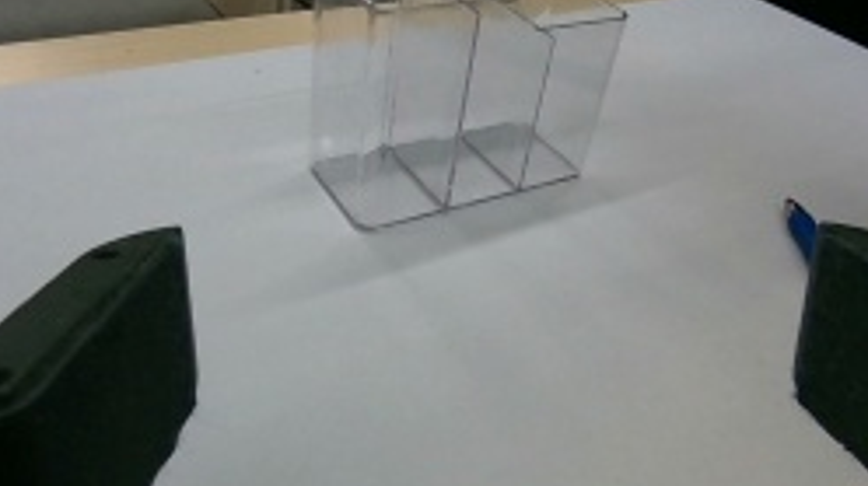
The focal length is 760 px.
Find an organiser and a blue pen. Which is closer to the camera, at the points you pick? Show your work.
Organiser: at (467, 40), depth ~ 29.4 cm
Blue pen: at (799, 215), depth ~ 36.5 cm
Comparison: 29.4 < 36.5
Closer: organiser
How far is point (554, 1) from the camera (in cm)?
36.8
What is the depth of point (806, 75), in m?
0.540
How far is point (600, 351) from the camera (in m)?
0.288
